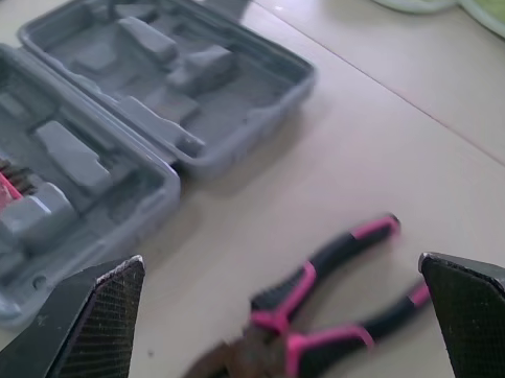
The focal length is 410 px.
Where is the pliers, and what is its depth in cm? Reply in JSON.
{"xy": [269, 351], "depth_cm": 18.5}
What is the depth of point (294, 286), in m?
0.200
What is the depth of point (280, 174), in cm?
25.0
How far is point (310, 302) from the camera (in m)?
0.205
